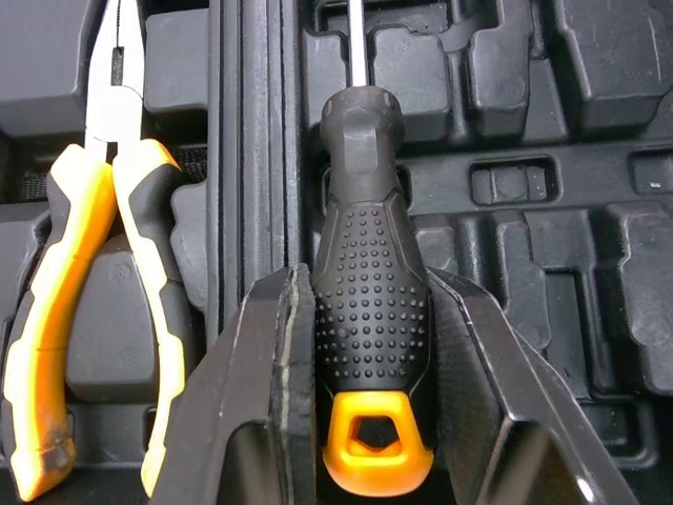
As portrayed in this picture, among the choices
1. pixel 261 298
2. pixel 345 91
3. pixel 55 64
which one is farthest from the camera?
pixel 55 64

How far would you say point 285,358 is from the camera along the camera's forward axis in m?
0.062

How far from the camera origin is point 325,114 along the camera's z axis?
9.9 cm

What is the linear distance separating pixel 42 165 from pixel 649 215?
18.4 cm

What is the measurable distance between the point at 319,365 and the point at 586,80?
0.100 metres

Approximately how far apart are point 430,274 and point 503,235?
36mm

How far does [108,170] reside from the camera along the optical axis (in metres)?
0.119

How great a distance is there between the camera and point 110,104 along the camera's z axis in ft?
0.394

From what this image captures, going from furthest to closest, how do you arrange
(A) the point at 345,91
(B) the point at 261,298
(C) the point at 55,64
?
(C) the point at 55,64 → (A) the point at 345,91 → (B) the point at 261,298

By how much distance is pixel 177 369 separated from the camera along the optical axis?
108mm

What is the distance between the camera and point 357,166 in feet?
0.293

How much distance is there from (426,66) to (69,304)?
0.398ft

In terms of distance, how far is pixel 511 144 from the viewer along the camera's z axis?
0.390 feet

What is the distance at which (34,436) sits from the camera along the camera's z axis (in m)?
0.113

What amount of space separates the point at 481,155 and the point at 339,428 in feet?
0.293

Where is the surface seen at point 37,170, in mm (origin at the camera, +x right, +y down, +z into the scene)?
(-101, -27, 138)

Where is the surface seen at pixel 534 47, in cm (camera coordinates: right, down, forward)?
(5.7, -5.9, 11.8)

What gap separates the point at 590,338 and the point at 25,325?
15.6cm

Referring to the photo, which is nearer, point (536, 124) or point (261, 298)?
point (261, 298)

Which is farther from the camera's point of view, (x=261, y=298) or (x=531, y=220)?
(x=531, y=220)

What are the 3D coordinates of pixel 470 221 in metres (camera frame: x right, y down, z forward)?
(0.037, -0.008, 0.115)

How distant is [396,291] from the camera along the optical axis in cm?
7.7

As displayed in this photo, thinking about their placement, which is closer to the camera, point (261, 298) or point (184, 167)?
point (261, 298)
